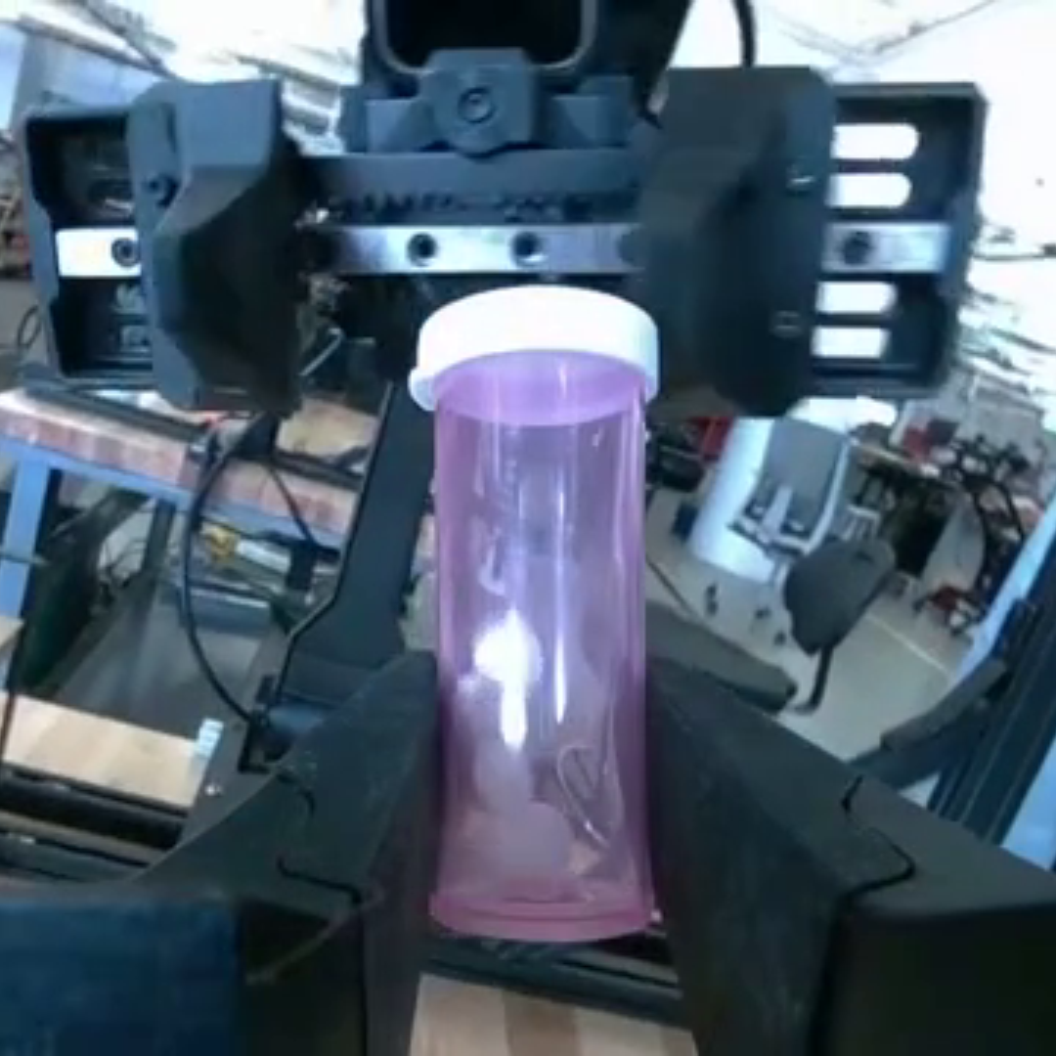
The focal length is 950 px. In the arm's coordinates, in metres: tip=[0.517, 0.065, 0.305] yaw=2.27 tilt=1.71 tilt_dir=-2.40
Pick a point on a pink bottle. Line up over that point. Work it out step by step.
Pink bottle: at (538, 353)
Spot straight below the gripper: (551, 701)
Gap right in the image ≈ -0.014 m
Gap up in the image ≈ 0.002 m
Image right, in the arm's axes = (cos(yaw), sin(yaw)) = (cos(2.27), sin(2.27)) = (-0.644, 0.765)
Image up, in the arm's axes = (-sin(yaw), cos(yaw)) = (-0.765, -0.644)
Move = gap right * image right + gap up * image up = -0.014 * (-0.644, 0.765) + 0.002 * (-0.765, -0.644) = (0.007, -0.012) m
Goal = tip + move = (0.517, 0.065) + (0.007, -0.012) = (0.524, 0.053) m
Length of the move = sqrt(0.007^2 + (-0.012)^2) = 0.014 m
Lined up to begin with (within 0.02 m)? 0.014 < 0.02, so yes
